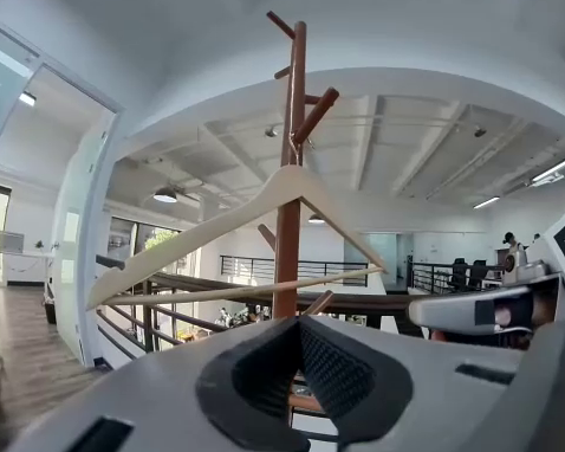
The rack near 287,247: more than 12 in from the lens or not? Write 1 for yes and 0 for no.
0
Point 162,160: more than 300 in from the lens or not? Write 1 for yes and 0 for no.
0
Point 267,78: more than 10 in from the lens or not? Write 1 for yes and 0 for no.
1
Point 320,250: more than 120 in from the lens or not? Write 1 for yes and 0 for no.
1
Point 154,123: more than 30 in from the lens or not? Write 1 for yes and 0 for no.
1
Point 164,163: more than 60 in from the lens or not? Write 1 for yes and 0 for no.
1
